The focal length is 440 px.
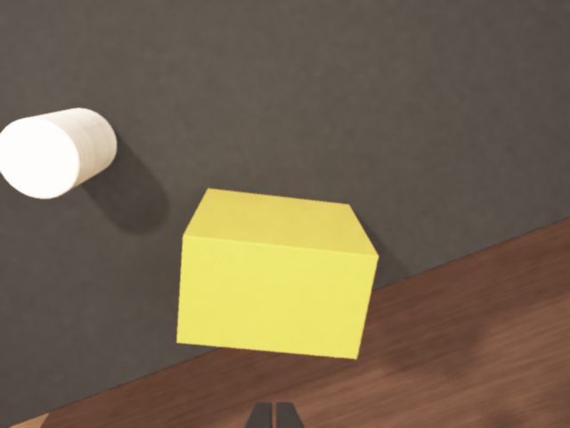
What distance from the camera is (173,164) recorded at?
0.28 m

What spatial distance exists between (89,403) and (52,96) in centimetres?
93.1

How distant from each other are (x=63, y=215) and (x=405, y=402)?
21.91 inches

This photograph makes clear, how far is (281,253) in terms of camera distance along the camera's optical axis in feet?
0.69

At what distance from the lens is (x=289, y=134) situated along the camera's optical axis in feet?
0.92

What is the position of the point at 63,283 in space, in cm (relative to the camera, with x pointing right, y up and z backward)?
(-15.5, -4.9, -30.7)

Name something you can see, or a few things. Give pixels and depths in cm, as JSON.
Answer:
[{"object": "cylinder", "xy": [55, 152], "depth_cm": 22.1}, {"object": "block", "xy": [275, 275], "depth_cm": 21.4}]

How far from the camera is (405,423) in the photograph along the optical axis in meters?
0.61

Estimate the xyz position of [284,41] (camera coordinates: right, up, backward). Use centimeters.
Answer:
(0.0, 10.3, -26.2)

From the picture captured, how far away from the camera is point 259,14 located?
257 millimetres

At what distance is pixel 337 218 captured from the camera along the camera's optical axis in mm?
262

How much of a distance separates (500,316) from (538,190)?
0.51 m

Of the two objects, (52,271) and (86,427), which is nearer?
(52,271)

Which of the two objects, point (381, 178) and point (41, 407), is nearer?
point (381, 178)

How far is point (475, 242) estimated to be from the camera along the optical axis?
0.31m

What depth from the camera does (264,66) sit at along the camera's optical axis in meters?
0.27

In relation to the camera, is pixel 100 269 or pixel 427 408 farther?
pixel 427 408

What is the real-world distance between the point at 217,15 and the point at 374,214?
158 millimetres
